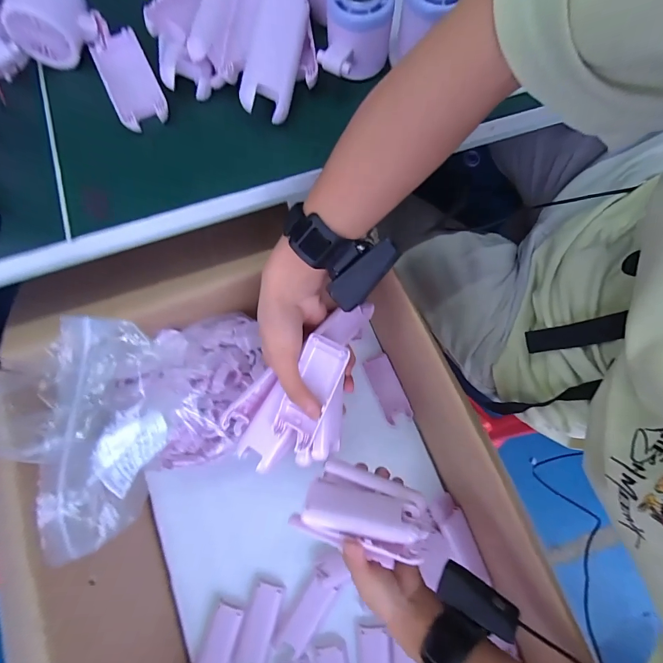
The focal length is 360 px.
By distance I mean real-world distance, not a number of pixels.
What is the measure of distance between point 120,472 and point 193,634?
1.031ft

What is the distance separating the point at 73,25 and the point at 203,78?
0.395ft

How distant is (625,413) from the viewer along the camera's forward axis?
0.262 m

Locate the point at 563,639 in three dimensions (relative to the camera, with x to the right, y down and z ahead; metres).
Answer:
(0.207, 0.274, 0.316)

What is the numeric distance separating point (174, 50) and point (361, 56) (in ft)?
0.531

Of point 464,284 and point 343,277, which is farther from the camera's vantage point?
point 464,284

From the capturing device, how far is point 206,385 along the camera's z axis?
0.417 metres

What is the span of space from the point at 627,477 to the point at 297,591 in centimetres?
42.3

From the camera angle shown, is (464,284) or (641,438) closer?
(641,438)

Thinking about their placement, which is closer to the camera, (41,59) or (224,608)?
(41,59)

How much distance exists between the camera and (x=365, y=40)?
0.310 metres

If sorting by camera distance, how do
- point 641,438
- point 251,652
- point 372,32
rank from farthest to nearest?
point 251,652, point 372,32, point 641,438

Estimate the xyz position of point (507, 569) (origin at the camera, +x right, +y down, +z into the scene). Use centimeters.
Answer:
(20.6, 27.8, 41.7)

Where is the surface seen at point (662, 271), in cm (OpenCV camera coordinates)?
(20.6, -3.7, 22.4)

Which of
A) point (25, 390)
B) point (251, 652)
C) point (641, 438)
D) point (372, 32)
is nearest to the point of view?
point (641, 438)

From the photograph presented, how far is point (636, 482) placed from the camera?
22.6cm

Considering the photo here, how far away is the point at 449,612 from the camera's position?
1.099 ft

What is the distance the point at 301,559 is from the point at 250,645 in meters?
0.111

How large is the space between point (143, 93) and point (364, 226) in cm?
23.3

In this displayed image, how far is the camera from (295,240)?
0.979 feet

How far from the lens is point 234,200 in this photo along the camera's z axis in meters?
0.327

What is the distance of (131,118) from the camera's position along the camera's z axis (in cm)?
32.9

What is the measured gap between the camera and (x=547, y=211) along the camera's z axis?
0.442 meters
